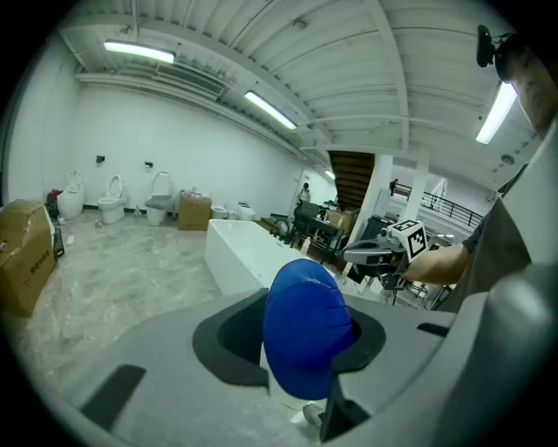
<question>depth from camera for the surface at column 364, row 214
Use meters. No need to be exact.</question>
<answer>2.50 m from the camera.</answer>
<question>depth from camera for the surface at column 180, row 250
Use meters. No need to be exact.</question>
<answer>1.63 m from the camera.</answer>
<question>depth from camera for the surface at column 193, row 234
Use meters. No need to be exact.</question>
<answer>2.19 m from the camera.</answer>
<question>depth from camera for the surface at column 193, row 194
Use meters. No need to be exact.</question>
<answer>2.25 m from the camera.</answer>
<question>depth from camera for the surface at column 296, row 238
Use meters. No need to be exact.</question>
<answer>3.44 m from the camera.</answer>
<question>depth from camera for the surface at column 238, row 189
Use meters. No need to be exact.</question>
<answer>3.45 m from the camera.</answer>
